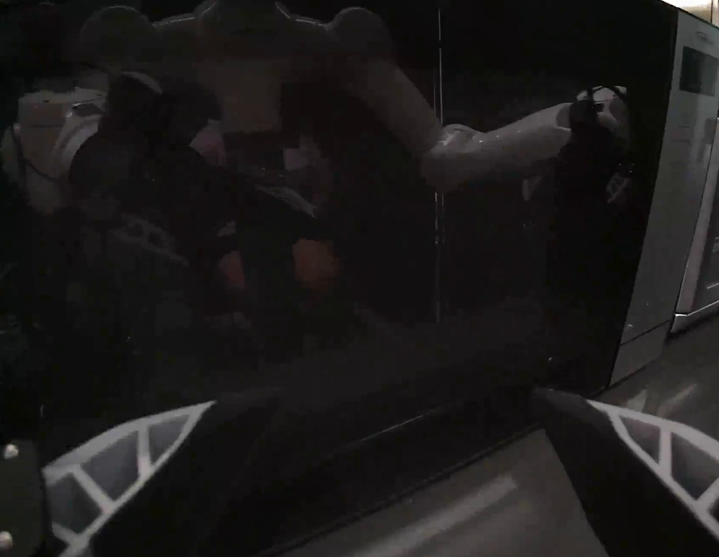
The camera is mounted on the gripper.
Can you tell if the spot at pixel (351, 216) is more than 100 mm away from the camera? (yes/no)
yes
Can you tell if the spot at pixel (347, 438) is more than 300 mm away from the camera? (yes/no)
no
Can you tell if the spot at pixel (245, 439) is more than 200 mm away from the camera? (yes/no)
no
